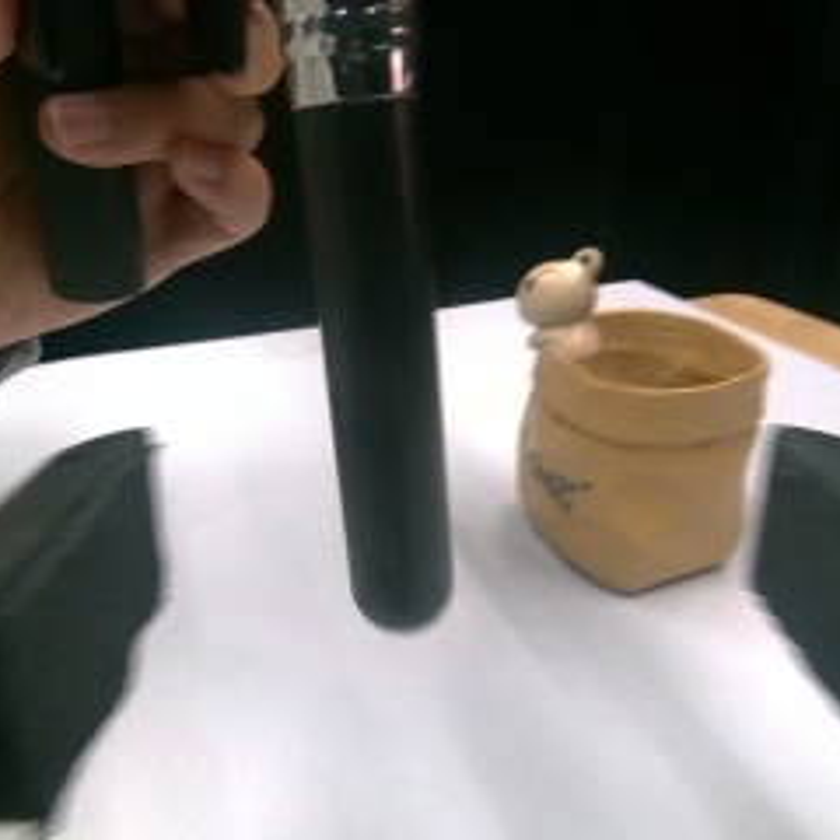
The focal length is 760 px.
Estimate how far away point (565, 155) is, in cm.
107.9
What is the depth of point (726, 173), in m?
1.223
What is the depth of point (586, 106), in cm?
105.8
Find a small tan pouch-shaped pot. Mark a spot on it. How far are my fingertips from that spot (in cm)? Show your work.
Where the fingertips would meet: at (447, 464), depth: about 11.2 cm
Small tan pouch-shaped pot: at (642, 414), depth: about 22.8 cm
Ahead = object depth - fingertip depth = 22.8 - 11.2 = 11.6 cm
Right of the fingertips: about 6.8 cm
Down from the fingertips: about -0.8 cm
Total distance = sqrt(ahead^2 + right^2 + down^2) = sqrt(11.6^2 + 6.8^2 + (-0.8)^2) = 13.5 cm
